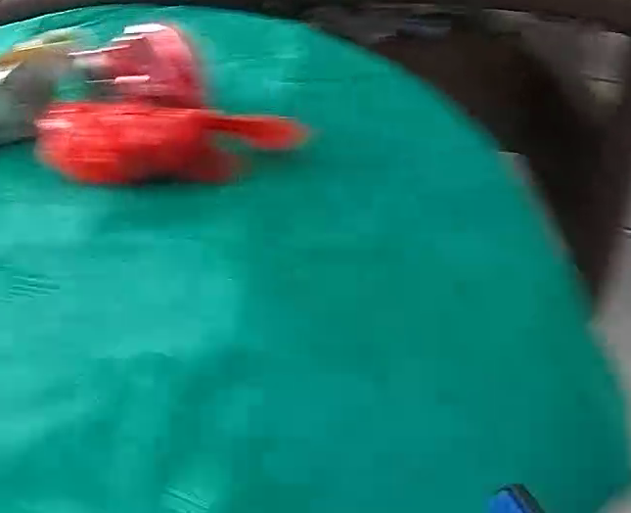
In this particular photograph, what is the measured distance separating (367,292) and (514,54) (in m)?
0.82

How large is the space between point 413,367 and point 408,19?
88.3cm

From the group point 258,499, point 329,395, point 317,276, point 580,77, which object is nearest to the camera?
point 258,499

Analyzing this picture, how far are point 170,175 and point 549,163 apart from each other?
758 millimetres

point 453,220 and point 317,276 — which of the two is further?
point 453,220

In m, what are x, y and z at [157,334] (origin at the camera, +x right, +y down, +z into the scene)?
(-0.056, 0.027, 0.207)

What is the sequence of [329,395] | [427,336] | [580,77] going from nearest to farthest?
[329,395]
[427,336]
[580,77]

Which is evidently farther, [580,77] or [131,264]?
[580,77]

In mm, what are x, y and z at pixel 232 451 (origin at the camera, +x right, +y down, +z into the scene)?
(-24, 58, 171)

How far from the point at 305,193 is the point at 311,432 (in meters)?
0.13

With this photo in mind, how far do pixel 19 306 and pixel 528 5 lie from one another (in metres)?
0.55

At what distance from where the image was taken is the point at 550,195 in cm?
89.1

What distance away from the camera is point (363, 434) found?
0.582ft

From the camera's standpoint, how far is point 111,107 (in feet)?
0.91

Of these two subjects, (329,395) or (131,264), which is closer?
(329,395)

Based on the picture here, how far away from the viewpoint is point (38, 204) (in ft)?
0.90

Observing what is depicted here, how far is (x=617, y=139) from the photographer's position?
675 mm

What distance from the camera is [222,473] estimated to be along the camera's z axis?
0.541 ft

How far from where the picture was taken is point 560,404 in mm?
190

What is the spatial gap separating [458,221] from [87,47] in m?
0.23

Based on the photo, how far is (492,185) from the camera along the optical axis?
0.944 feet

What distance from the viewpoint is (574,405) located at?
0.19 metres

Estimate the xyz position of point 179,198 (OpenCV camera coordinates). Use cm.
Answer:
(-6.2, -2.8, 27.3)
